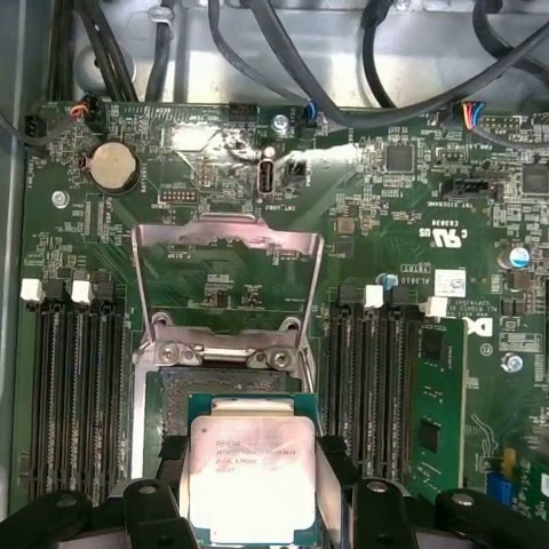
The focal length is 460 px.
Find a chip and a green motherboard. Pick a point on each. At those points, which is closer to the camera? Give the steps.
Chip: at (535, 174), depth: about 19.1 cm
Green motherboard: at (437, 378), depth: about 16.8 cm
Compare the depths: 16.8 < 19.1
Closer: green motherboard
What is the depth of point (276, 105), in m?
0.196
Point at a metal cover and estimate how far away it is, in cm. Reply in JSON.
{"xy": [251, 463], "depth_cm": 15.5}
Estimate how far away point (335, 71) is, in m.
0.210
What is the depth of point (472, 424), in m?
0.188
